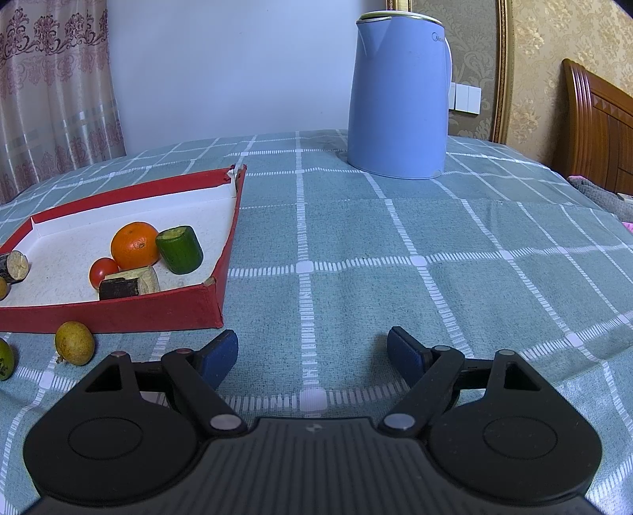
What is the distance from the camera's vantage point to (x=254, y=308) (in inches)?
7.31

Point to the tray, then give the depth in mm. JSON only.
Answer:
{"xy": [119, 313], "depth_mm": 149}

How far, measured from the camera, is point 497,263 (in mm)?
215

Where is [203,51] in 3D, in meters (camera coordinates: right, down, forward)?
(-0.420, -0.813, 0.866)

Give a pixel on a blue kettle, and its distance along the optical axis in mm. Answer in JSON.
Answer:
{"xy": [400, 95], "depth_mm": 313}

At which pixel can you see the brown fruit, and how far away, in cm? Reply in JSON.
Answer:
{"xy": [74, 343], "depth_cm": 13.1}

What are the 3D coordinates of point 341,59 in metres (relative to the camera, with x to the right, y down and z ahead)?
(0.096, -0.691, 0.827)

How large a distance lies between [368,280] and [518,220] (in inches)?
8.50

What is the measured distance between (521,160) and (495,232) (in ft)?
1.37

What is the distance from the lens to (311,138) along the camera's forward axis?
0.54 metres

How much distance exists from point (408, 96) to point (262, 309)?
12.09 inches

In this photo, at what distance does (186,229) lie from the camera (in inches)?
8.10

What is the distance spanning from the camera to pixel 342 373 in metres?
0.14

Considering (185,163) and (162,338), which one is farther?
(185,163)

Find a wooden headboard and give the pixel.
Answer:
[597, 131]

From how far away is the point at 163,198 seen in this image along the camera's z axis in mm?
297

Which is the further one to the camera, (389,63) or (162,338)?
(389,63)

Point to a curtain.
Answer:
(55, 91)

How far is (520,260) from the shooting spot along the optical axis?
216mm

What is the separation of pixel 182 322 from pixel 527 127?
1114 mm

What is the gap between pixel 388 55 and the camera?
28.8cm

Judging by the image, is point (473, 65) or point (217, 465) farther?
point (473, 65)
